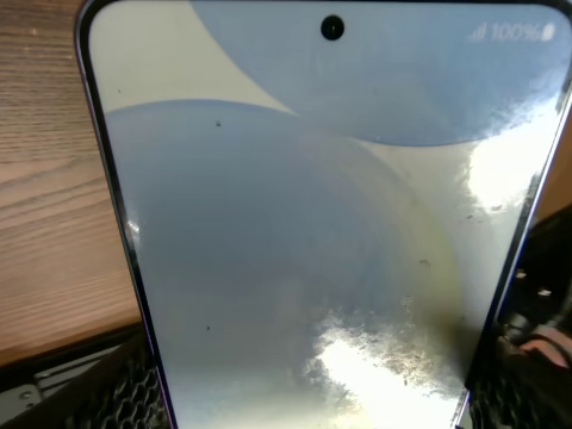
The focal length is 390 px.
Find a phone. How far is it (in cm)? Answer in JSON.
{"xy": [328, 131], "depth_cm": 6.4}
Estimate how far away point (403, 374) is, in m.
0.088
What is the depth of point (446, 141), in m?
0.064
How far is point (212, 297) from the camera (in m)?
0.079
